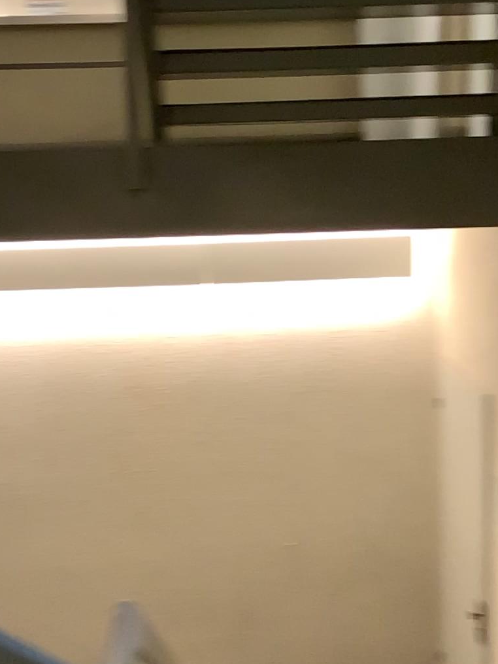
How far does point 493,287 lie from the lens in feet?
13.5

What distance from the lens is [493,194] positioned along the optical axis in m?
4.10

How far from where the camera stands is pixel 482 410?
14.6ft

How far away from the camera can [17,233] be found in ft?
13.1

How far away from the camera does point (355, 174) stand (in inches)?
163

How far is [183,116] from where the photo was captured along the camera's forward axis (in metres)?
3.99

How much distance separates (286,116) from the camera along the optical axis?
4013 mm

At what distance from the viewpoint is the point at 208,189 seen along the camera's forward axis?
411 centimetres
